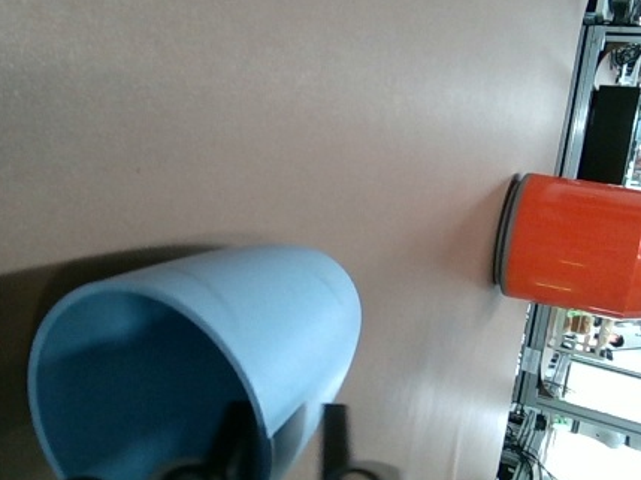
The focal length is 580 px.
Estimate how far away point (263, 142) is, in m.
0.249
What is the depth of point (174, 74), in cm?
19.5
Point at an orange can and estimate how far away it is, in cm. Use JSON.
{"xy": [580, 244], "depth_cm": 69.2}
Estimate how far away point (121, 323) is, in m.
0.183
